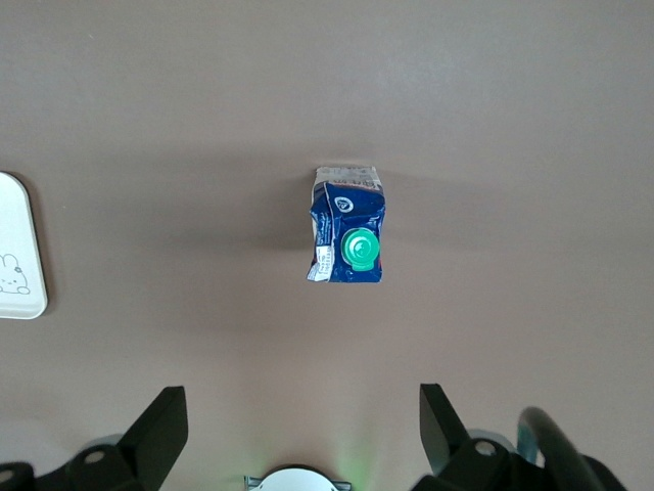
est. distance the milk at column 347, row 226 to the spot at column 329, row 301: 25.4 cm
the spot at column 329, row 301 camera range: 57.2 cm
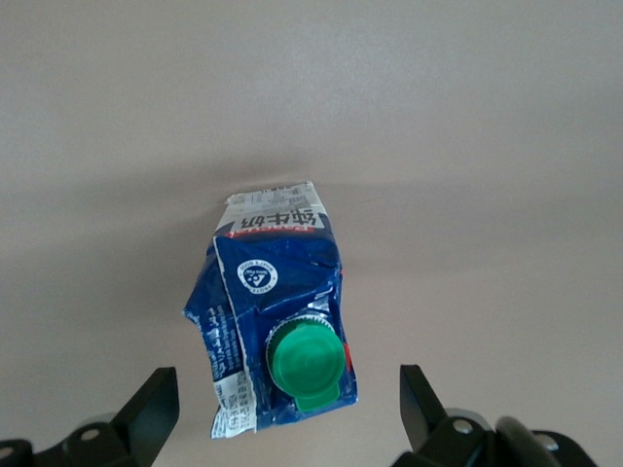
est. distance the green cap at column 304, row 363 to the milk at column 277, row 293: 3.0 cm
the green cap at column 304, row 363 camera range: 15.0 cm
